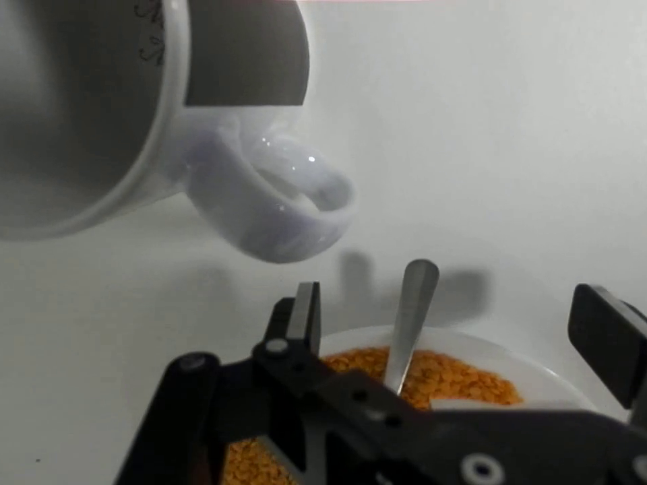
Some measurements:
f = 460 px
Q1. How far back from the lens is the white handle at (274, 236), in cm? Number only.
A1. 11

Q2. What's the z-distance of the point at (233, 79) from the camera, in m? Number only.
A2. 0.11

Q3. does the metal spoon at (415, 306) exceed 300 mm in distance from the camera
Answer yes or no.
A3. No.

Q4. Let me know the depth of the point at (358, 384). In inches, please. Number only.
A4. 4

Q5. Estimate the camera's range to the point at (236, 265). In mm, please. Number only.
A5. 204

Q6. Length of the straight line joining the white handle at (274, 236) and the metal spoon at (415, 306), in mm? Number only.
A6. 91

